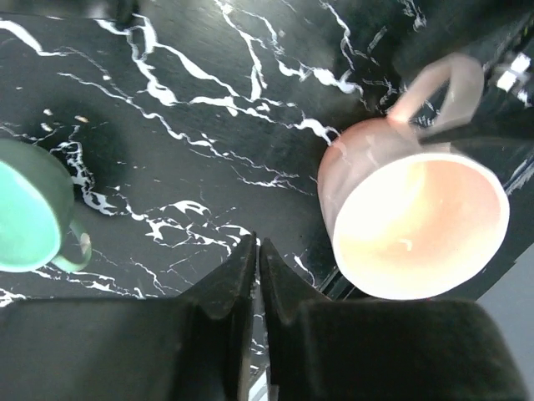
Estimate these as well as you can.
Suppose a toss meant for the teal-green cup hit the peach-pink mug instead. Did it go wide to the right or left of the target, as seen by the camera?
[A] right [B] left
A
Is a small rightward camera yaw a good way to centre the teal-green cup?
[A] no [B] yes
A
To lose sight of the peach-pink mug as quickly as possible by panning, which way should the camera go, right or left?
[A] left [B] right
A
